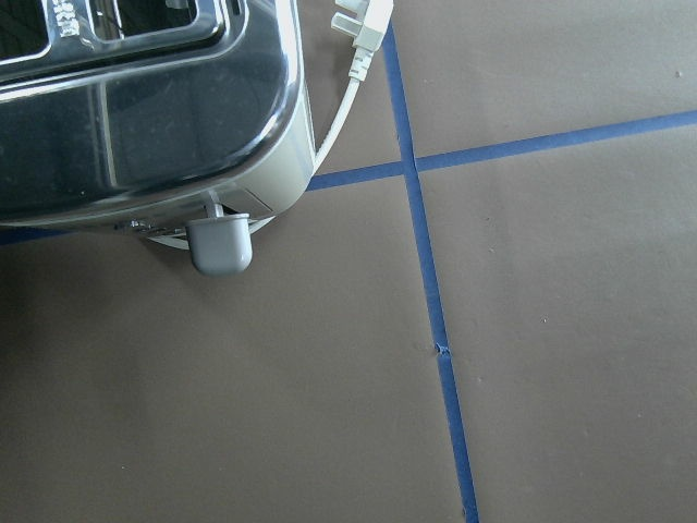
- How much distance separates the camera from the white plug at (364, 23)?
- 0.326 m from the camera.
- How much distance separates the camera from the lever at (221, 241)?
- 0.222 m from the camera.
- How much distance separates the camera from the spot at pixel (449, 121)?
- 0.361 m from the camera.
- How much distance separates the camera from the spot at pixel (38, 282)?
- 0.351 m from the camera.
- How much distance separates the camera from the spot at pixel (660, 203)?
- 0.366 m from the camera.
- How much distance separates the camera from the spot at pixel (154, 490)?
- 0.354 m from the camera.
